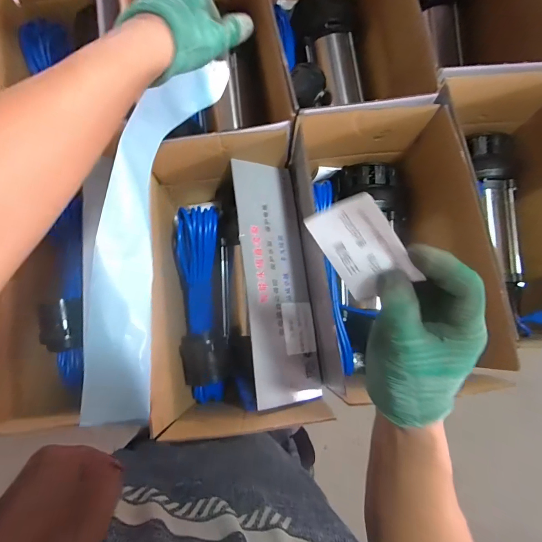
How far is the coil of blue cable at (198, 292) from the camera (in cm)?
59.5
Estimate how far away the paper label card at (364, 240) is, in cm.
24.2
